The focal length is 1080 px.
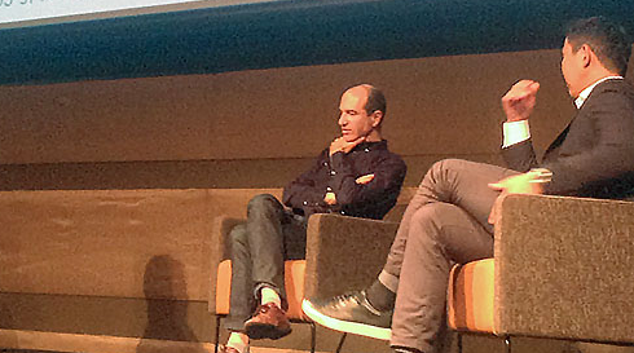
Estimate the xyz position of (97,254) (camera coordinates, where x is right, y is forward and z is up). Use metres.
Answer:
(-0.99, 4.92, -0.35)

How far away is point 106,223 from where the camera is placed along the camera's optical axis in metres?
4.91

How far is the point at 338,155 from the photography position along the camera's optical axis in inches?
148

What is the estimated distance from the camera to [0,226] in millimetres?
5192

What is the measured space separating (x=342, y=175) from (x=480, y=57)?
2.46ft

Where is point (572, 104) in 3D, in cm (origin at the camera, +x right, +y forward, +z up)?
(90, 377, 26)

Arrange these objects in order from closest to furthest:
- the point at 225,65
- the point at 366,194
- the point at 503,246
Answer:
1. the point at 503,246
2. the point at 366,194
3. the point at 225,65

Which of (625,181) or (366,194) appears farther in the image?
(366,194)

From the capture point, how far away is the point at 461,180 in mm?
2788

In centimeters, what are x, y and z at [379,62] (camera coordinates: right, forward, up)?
(25, 423, 45)

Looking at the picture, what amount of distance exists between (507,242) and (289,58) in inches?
82.1

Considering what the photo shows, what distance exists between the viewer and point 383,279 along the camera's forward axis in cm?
284

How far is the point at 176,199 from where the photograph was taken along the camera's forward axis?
473 cm

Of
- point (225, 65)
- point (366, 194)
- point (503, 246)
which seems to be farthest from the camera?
point (225, 65)

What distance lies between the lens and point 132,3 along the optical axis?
434 centimetres

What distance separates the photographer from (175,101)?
4751mm

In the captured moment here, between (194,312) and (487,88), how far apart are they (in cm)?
160

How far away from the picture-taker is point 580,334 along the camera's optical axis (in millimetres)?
2503

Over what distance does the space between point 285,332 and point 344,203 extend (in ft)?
1.58

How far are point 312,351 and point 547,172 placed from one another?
1326mm

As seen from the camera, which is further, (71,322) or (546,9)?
(71,322)

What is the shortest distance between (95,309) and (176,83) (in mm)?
1094

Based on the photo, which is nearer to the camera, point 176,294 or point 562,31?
point 562,31
